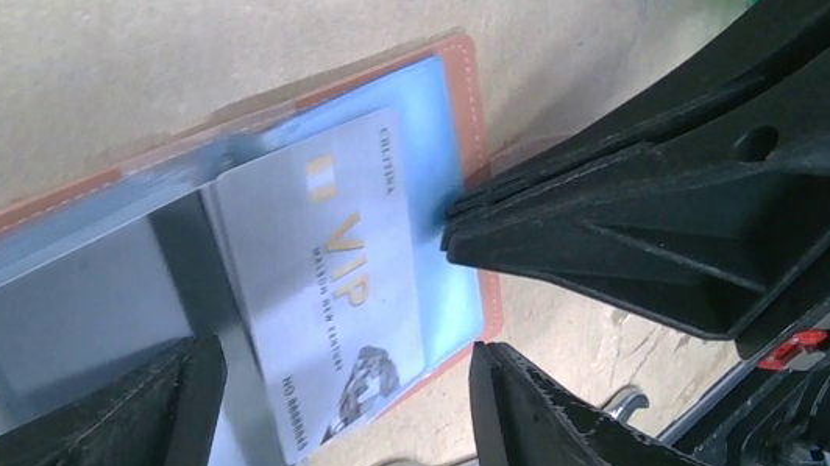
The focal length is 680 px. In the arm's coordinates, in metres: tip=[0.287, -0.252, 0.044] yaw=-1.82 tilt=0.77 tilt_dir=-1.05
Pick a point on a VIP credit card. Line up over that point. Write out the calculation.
VIP credit card: at (311, 209)
Going straight down, the gripper lands at: (288, 309)
Gap right in the picture ≈ 0.007 m
Gap up in the picture ≈ 0.025 m
Picture right, in the arm's axes = (cos(yaw), sin(yaw)) = (cos(-1.82), sin(-1.82)) = (-0.247, -0.969)
Picture up, in the arm's axes = (-sin(yaw), cos(yaw)) = (0.969, -0.247)
Move = gap right × picture right + gap up × picture up = 0.007 × (-0.247, -0.969) + 0.025 × (0.969, -0.247) = (0.022, -0.013) m
Goal = tip + move = (0.287, -0.252) + (0.022, -0.013) = (0.309, -0.265) m
Distance to move = √(0.022² + (-0.013)²) = 0.026 m
Lined up already (within 0.02 m)? 0.026 ≥ 0.02, so no
